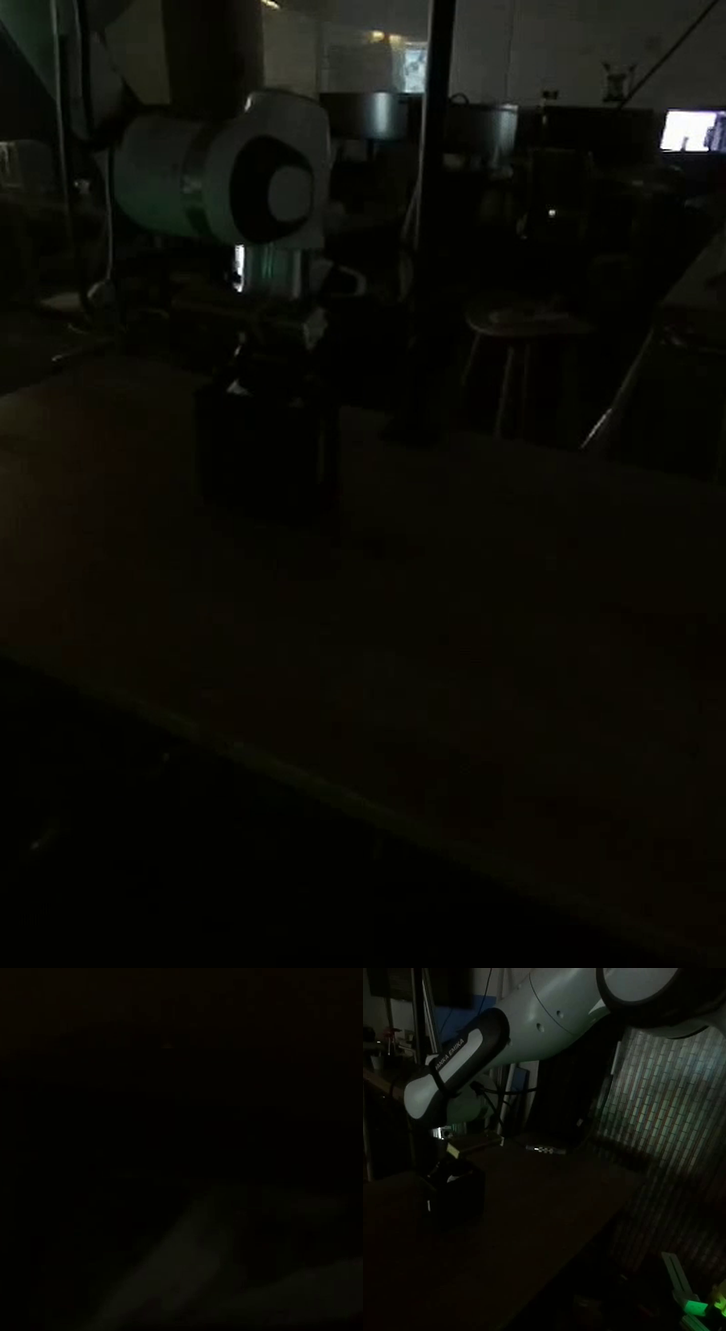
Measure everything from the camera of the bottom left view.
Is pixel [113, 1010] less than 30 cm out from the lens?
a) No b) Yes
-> b
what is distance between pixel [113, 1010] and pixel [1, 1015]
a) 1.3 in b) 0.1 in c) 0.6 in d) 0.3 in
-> a
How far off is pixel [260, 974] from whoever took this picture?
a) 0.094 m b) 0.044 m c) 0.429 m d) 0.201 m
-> d
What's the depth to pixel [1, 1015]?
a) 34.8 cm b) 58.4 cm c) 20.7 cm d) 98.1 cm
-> c
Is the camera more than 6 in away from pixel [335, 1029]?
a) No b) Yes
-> b
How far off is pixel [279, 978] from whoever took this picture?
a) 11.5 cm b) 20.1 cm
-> b
